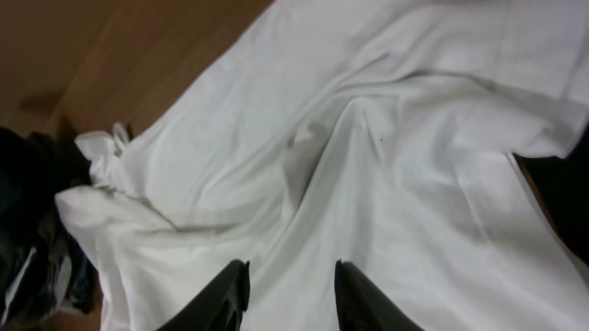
hmm, the white cloth near (x=324, y=156)... left of my hand or right? Answer: Looks like right.
What is the distance between the camera and the white cloth near (x=324, y=156)? Roughly is fine. Answer: 212 mm or so.
